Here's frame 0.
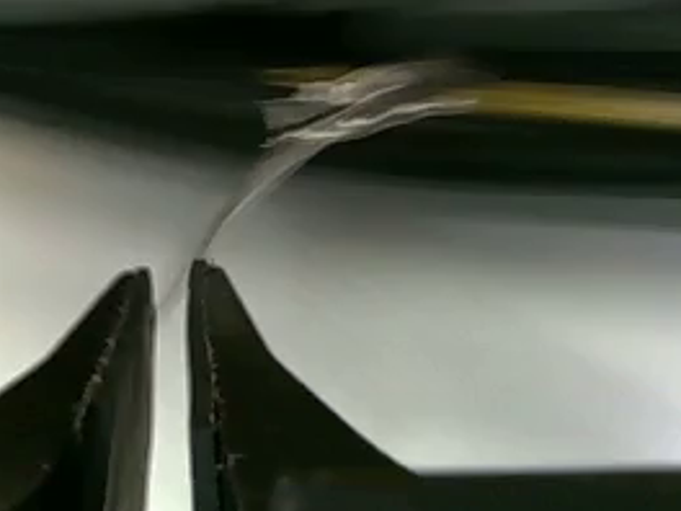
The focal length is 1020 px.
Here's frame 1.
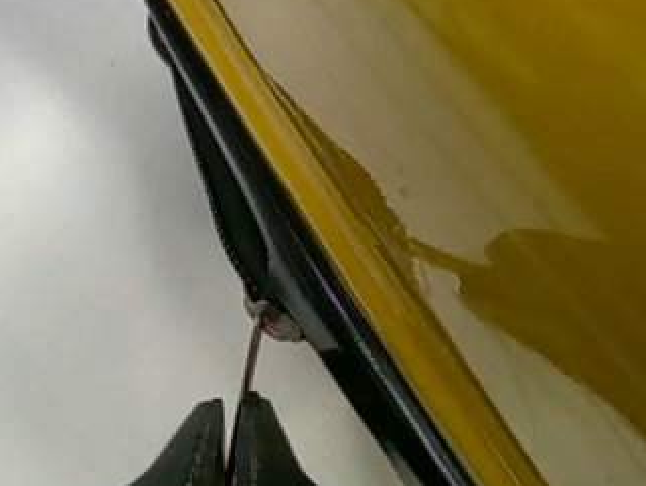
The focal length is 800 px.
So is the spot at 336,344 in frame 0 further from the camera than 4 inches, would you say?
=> yep
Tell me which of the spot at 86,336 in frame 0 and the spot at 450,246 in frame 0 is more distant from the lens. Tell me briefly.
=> Looks like the spot at 450,246 in frame 0.
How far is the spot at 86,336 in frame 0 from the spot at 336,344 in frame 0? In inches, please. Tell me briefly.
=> That's roughly 5.4 inches.
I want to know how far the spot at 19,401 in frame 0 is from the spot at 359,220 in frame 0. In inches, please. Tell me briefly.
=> My estimate is 6.5 inches.
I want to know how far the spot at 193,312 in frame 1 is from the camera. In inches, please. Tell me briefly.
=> About 10.8 inches from the camera.
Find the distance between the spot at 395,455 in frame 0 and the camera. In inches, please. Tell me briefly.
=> 9.4 inches, roughly.
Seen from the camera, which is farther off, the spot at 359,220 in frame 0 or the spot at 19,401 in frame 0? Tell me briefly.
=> The spot at 359,220 in frame 0.
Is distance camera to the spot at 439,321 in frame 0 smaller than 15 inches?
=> yep
